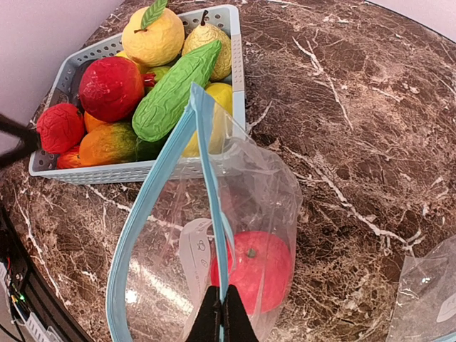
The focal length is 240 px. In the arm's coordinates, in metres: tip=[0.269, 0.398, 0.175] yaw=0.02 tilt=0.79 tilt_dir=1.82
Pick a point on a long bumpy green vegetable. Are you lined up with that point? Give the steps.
Long bumpy green vegetable: pixel (159, 112)
Going straight down, the gripper lands at: (250, 273)
Offset right in the picture ~ -0.077 m
Offset up in the picture ~ 0.143 m
Picture right, in the arm's axes = (cos(yaw), sin(yaw)) = (cos(0.02), sin(0.02)) = (1.000, 0.020)
Picture up, in the arm's axes = (-sin(yaw), cos(yaw)) = (-0.020, 1.000)
Move = offset right * picture right + offset up * picture up = -0.077 * (1.000, 0.020) + 0.143 * (-0.020, 1.000) = (-0.080, 0.141) m
Goal = tip + move = (0.269, 0.398) + (-0.080, 0.141) = (0.189, 0.539) m
Distance to move = sqrt((-0.080)**2 + 0.141**2) = 0.162 m
Lined up (within 0.02 m)? 0.162 >= 0.02, so no
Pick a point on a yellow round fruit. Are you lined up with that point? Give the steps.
Yellow round fruit: pixel (154, 46)
Going straight down, the gripper lands at: (250, 273)
Offset right in the picture ~ -0.090 m
Offset up in the picture ~ 0.225 m
Picture right, in the arm's axes = (cos(yaw), sin(yaw)) = (cos(0.02), sin(0.02)) = (1.000, 0.020)
Picture up, in the arm's axes = (-sin(yaw), cos(yaw)) = (-0.020, 1.000)
Move = offset right * picture right + offset up * picture up = -0.090 * (1.000, 0.020) + 0.225 * (-0.020, 1.000) = (-0.095, 0.223) m
Goal = tip + move = (0.269, 0.398) + (-0.095, 0.223) = (0.174, 0.621) m
Distance to move = sqrt((-0.095)**2 + 0.223**2) = 0.242 m
Lined up (within 0.02 m)? 0.242 >= 0.02, so no
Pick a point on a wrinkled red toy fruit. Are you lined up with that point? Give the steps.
Wrinkled red toy fruit: pixel (60, 130)
Going straight down, the gripper lands at: (250, 273)
Offset right in the picture ~ -0.222 m
Offset up in the picture ~ 0.149 m
Picture right, in the arm's axes = (cos(yaw), sin(yaw)) = (cos(0.02), sin(0.02)) = (1.000, 0.020)
Picture up, in the arm's axes = (-sin(yaw), cos(yaw)) = (-0.020, 1.000)
Move = offset right * picture right + offset up * picture up = -0.222 * (1.000, 0.020) + 0.149 * (-0.020, 1.000) = (-0.225, 0.145) m
Goal = tip + move = (0.269, 0.398) + (-0.225, 0.145) = (0.044, 0.543) m
Distance to move = sqrt((-0.225)**2 + 0.145**2) = 0.268 m
Lined up (within 0.02 m)? 0.268 >= 0.02, so no
